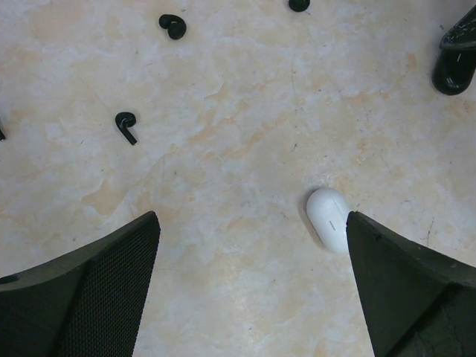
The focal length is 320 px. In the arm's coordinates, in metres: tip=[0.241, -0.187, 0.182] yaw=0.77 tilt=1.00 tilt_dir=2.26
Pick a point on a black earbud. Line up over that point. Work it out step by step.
Black earbud: at (172, 22)
Spot straight below the gripper: (229, 218)
Offset right in the image ~ -0.059 m
Offset up in the image ~ 0.189 m
Image right, in the arm's axes = (cos(yaw), sin(yaw)) = (cos(0.77), sin(0.77)) = (0.718, 0.696)
Image up, in the arm's axes = (-sin(yaw), cos(yaw)) = (-0.696, 0.718)
Move = offset right * image right + offset up * image up = -0.059 * (0.718, 0.696) + 0.189 * (-0.696, 0.718) = (-0.174, 0.095) m
Goal = tip + move = (0.241, -0.187) + (-0.174, 0.095) = (0.067, -0.092) m
Length of the move = sqrt((-0.174)**2 + 0.095**2) = 0.198 m
Lined up before moving (within 0.02 m)? 0.198 >= 0.02, so no
